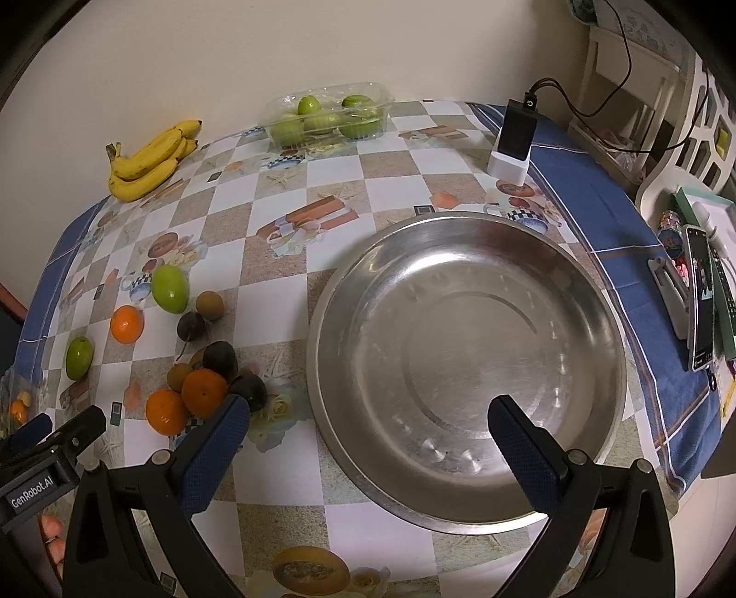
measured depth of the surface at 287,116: 0.333 metres
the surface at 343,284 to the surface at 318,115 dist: 0.261 metres
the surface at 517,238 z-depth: 0.205 metres
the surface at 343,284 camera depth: 0.194 metres
